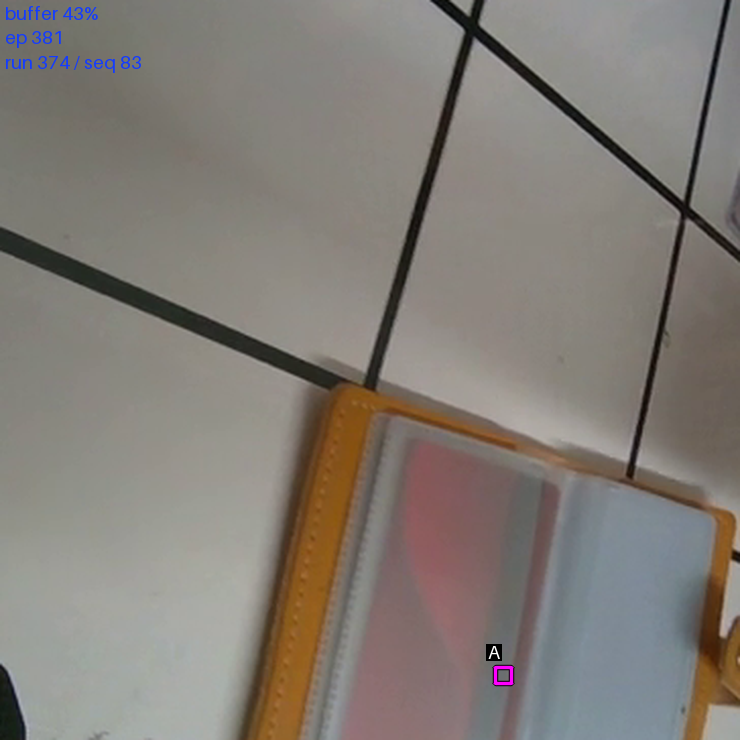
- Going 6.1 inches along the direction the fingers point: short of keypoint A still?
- nope
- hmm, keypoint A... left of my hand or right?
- right
